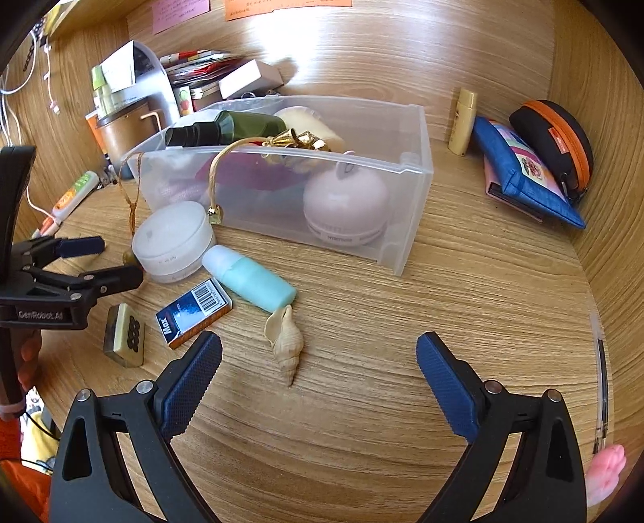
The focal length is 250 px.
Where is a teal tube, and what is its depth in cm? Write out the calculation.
Position in the image: (254, 282)
Endpoints: (237, 295), (257, 262)
Apparent size = √((257 − 237)² + (295 − 262)²) = 39 px
Real size ≈ 2.4 cm
Distance from the camera = focal length × real size ÷ apparent size = 250 × 2.4 ÷ 39 = 15.4 cm
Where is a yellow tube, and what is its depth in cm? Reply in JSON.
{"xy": [463, 121], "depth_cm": 25.3}
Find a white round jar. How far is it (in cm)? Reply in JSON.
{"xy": [173, 241], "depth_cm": 14.8}
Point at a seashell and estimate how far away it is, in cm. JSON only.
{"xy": [286, 342], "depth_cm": 11.8}
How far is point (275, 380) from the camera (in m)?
0.119
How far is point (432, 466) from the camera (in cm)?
8.3
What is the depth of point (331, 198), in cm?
13.6
